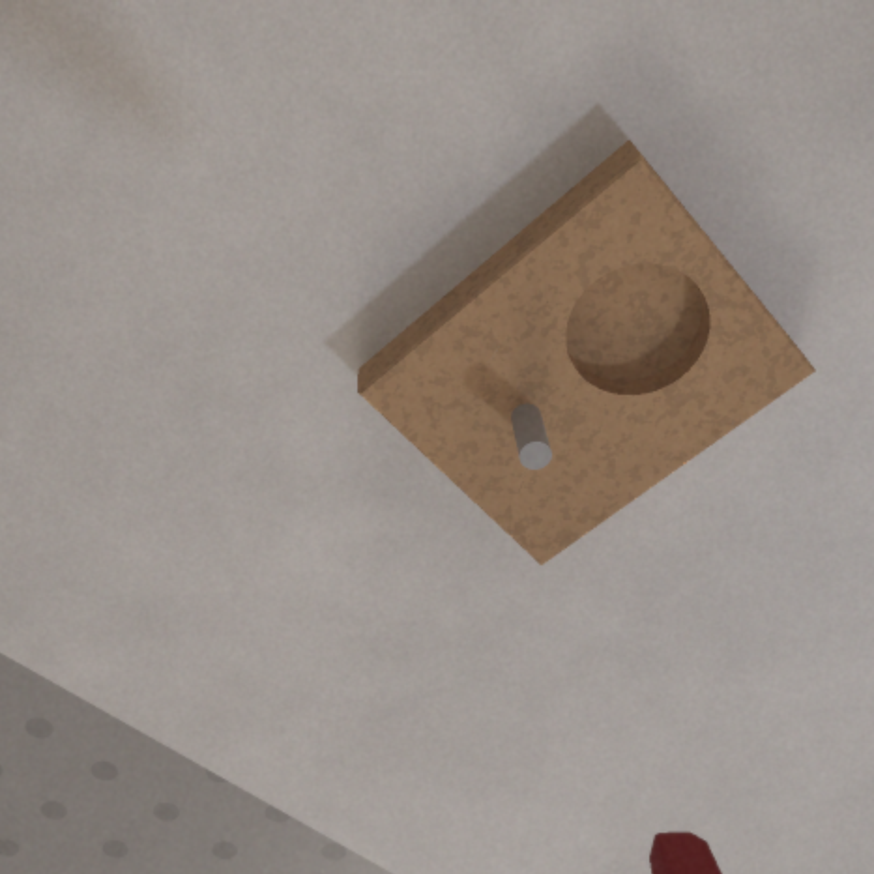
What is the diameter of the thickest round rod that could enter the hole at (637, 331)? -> 2.5 cm
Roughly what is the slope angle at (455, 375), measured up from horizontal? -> 0 degrees
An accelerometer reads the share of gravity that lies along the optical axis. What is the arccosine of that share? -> 30 degrees
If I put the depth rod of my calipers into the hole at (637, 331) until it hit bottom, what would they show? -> 0.6 cm
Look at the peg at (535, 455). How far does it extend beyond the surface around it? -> 1.4 cm
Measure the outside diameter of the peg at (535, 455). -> 0.5 cm
